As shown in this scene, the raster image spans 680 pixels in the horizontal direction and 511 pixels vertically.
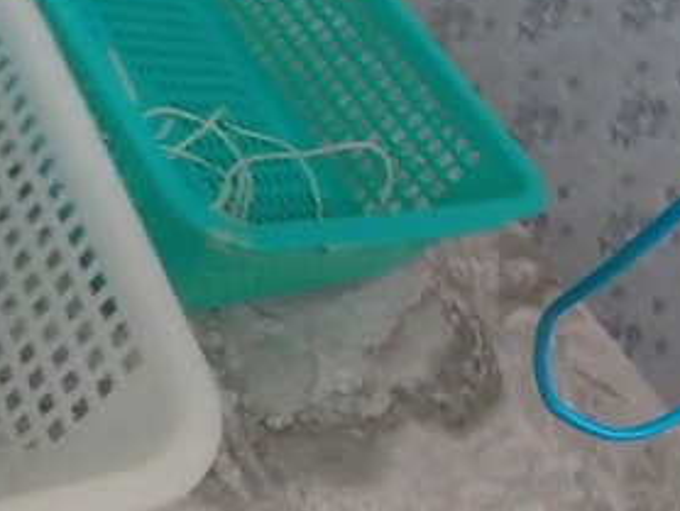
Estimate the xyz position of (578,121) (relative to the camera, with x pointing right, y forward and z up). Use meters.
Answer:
(0.187, 0.766, 0.106)

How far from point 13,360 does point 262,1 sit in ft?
1.202

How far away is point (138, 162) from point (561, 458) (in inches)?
13.08

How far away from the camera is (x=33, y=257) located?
0.338 m

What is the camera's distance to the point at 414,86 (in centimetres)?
57.1

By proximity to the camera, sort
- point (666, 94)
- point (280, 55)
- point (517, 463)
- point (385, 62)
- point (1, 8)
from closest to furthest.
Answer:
point (1, 8), point (517, 463), point (385, 62), point (280, 55), point (666, 94)

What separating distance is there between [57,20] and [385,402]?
254 millimetres

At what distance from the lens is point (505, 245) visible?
0.693 m

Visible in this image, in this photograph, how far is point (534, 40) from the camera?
2.556ft

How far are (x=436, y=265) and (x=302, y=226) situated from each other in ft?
0.832

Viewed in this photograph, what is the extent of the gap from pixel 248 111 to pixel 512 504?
0.285 meters

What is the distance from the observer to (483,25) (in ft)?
2.642

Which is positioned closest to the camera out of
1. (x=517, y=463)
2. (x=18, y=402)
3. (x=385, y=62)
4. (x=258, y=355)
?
(x=18, y=402)

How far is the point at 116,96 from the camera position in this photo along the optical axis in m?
0.365

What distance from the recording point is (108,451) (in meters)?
0.301

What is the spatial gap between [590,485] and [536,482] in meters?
0.047

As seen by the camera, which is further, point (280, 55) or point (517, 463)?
point (280, 55)

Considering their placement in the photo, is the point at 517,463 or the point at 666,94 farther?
the point at 666,94

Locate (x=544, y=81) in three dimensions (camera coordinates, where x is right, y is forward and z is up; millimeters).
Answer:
(163, 780, 139)

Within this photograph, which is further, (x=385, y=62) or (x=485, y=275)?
(x=485, y=275)

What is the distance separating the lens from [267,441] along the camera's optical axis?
0.443m

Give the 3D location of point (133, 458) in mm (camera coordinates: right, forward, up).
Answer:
(-61, 282, -60)

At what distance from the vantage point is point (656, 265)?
0.742 m
